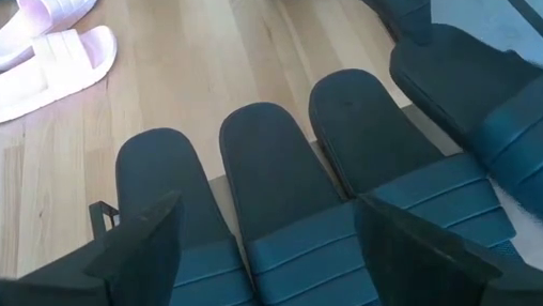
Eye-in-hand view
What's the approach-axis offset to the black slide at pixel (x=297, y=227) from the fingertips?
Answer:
~10.7 centimeters
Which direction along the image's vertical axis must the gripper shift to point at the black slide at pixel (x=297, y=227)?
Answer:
Down
